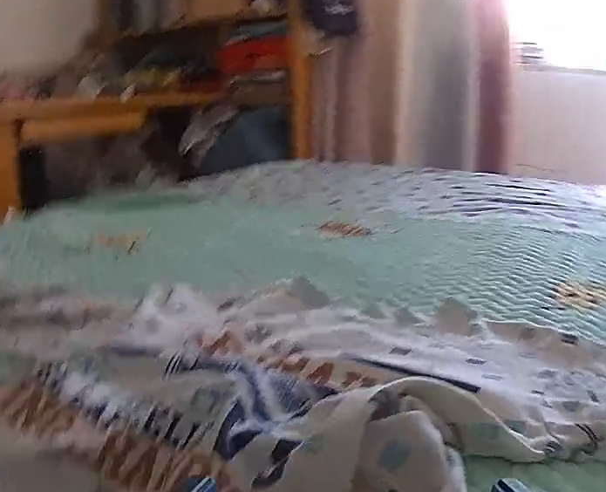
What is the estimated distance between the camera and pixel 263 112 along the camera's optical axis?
2.531 metres

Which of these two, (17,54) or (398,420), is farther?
(17,54)

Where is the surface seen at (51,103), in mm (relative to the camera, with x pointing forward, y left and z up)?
(1830, 752, 442)

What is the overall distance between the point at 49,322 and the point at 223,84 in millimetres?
2176

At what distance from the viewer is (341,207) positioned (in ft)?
3.860

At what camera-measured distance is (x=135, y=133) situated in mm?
2570

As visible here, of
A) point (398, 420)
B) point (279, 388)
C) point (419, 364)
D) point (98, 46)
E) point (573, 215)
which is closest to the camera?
point (398, 420)

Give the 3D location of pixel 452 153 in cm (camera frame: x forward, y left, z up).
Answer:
(249.3, -57.5, 37.1)

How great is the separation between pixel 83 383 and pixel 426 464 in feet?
0.602

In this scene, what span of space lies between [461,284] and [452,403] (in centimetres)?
31.7

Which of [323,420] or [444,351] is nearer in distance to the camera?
[323,420]

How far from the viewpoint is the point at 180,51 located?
8.675 feet

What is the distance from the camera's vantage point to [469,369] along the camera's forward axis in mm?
409

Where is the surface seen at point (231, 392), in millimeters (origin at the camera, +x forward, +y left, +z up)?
(304, 34, -69)

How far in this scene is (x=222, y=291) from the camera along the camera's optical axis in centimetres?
58.7

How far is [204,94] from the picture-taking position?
2.544 meters

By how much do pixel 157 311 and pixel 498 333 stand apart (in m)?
0.268

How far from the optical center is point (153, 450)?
280mm

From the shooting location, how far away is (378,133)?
100.18 inches

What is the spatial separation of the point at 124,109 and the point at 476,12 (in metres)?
1.357

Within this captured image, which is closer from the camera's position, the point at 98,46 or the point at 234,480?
the point at 234,480

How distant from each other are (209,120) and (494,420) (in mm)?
2406

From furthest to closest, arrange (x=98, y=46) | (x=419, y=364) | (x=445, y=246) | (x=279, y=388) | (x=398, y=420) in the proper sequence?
(x=98, y=46), (x=445, y=246), (x=419, y=364), (x=279, y=388), (x=398, y=420)
